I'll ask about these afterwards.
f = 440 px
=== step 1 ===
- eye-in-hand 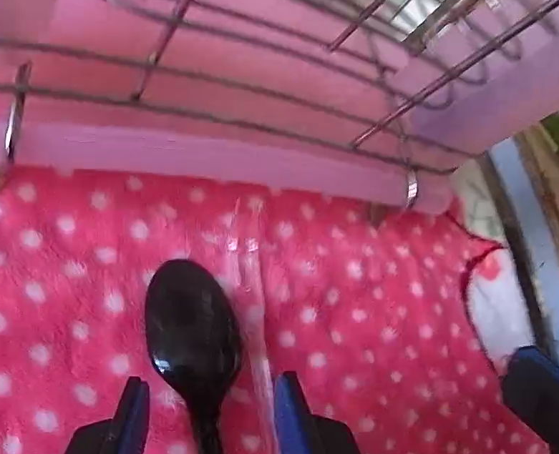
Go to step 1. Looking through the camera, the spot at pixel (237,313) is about 16.5 cm away.
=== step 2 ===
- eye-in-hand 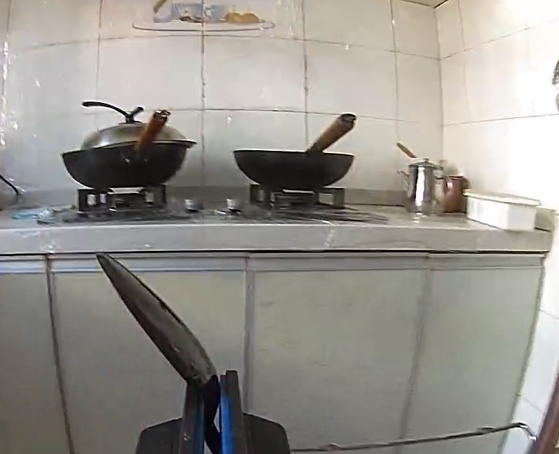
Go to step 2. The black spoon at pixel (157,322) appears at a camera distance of 10.8 cm.
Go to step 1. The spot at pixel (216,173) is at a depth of 16.0 cm.
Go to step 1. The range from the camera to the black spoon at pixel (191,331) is 14.7 cm.
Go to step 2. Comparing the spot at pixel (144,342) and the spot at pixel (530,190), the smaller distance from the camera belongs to the spot at pixel (144,342).
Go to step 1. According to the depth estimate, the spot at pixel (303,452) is 8.6 cm from the camera.
